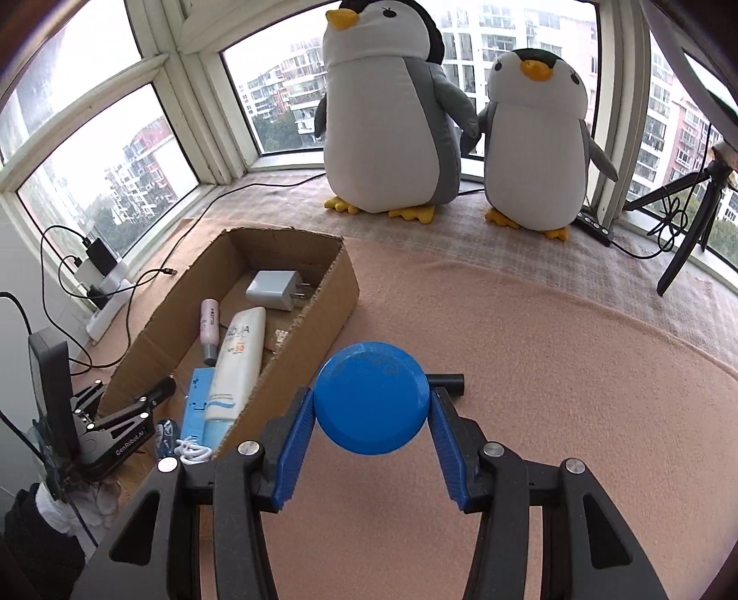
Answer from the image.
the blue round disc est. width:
46 mm
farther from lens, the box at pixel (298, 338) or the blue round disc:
the box
